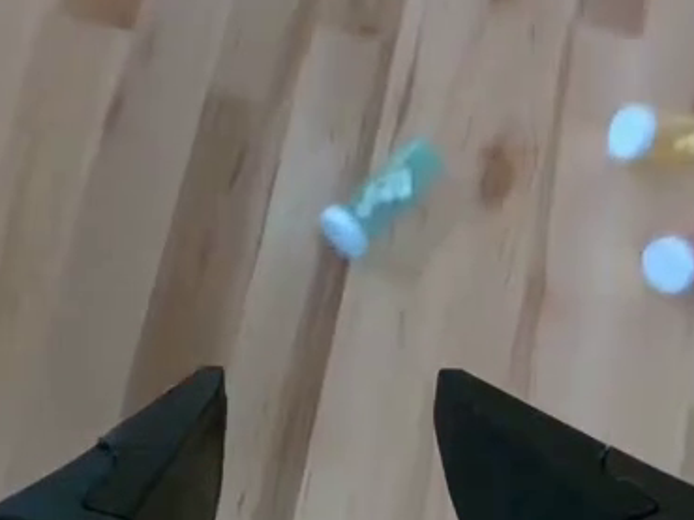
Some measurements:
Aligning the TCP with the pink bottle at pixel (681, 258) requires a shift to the right.
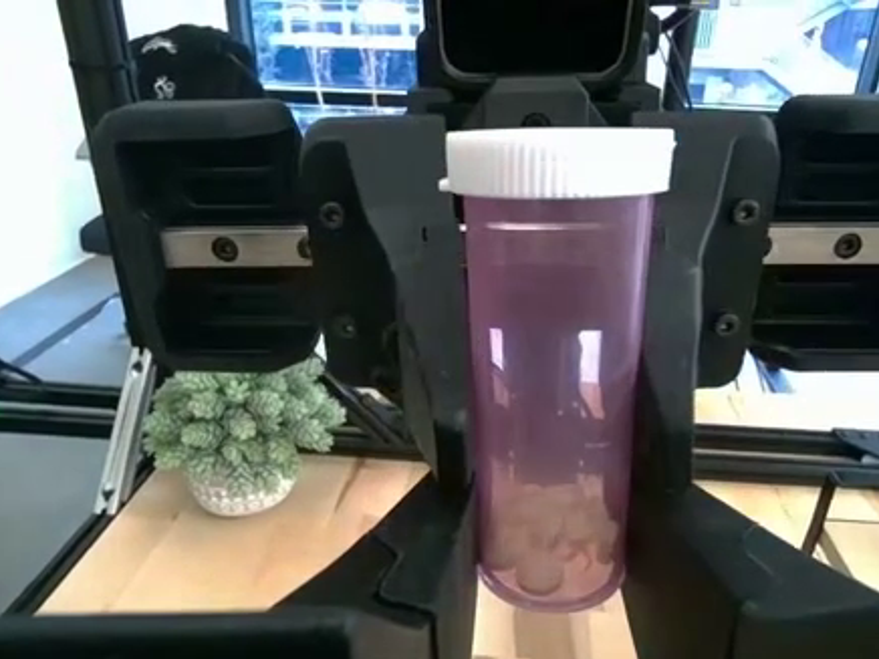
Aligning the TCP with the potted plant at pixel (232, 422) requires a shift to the left.
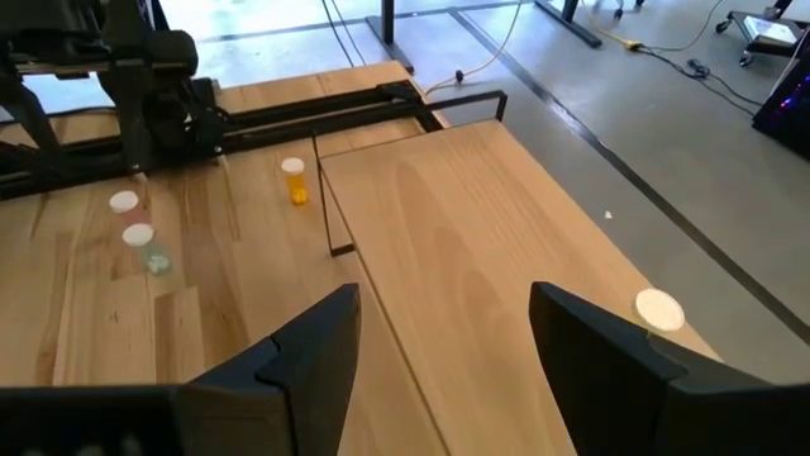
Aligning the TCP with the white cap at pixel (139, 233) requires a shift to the left.
